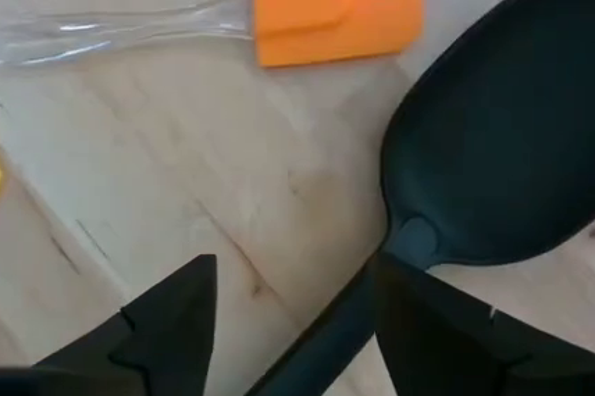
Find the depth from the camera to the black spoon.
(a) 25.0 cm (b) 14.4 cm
(b)
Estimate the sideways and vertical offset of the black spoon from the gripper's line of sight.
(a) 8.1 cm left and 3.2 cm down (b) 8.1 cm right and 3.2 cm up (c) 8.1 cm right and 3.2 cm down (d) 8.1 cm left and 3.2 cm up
(b)
